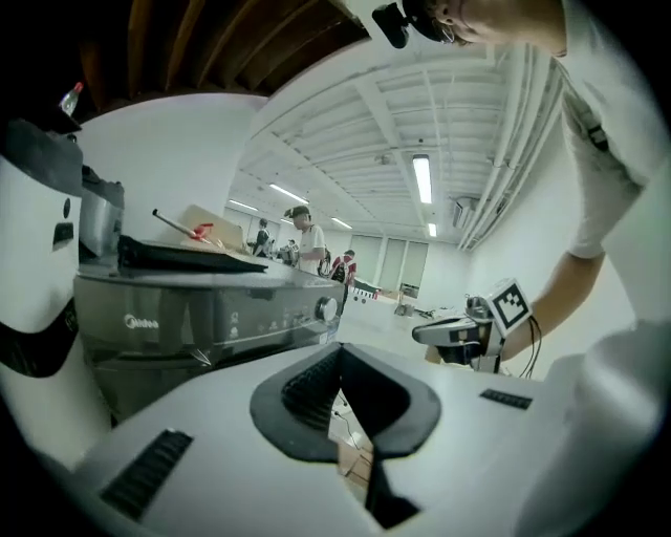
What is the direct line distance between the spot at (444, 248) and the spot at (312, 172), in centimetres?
436.5 cm

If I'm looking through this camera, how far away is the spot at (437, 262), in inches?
177.2 in

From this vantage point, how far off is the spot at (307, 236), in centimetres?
161.1 cm

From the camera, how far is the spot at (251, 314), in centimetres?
24.6 cm

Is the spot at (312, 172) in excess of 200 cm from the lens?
yes

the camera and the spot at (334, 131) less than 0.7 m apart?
no

